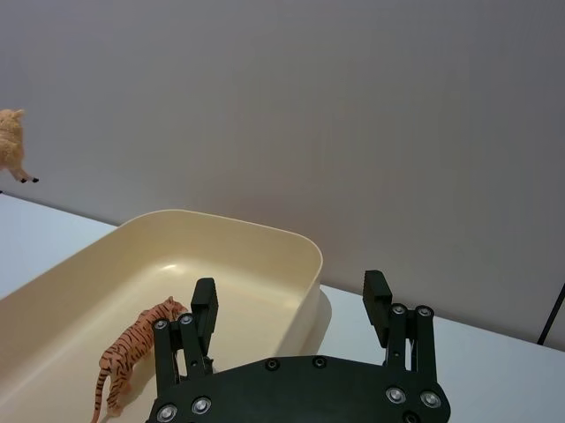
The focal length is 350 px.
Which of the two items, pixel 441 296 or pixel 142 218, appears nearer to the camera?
pixel 441 296

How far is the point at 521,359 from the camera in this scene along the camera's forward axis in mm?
318

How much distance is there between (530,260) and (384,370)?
0.892ft

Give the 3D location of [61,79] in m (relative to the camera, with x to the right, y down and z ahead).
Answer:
(-0.286, -0.172, 0.447)

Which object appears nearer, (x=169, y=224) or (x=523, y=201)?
(x=523, y=201)

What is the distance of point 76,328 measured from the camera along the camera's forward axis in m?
0.364

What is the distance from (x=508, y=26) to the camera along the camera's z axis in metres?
0.232

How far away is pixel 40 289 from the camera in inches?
13.08

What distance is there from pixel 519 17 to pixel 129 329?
1.249ft

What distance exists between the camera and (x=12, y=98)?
20.04 inches

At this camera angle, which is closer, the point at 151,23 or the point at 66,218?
the point at 151,23

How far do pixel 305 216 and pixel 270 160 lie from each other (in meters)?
0.073

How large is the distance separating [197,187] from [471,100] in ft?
1.024

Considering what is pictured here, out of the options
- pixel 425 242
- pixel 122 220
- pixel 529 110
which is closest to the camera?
pixel 529 110

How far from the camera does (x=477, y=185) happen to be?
0.963 feet

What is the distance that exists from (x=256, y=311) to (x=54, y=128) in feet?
1.323

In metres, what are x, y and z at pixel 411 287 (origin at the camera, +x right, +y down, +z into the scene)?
(0.142, 0.083, 0.376)

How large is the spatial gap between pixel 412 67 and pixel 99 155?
428mm

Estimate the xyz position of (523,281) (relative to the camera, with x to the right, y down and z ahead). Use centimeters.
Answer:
(22.4, 6.5, 31.8)

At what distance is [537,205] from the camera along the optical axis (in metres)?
0.281

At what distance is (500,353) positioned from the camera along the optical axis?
32.5cm

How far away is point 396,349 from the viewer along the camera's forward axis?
5.33 inches

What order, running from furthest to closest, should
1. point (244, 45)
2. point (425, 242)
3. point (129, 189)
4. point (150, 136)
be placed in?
point (129, 189) → point (150, 136) → point (425, 242) → point (244, 45)
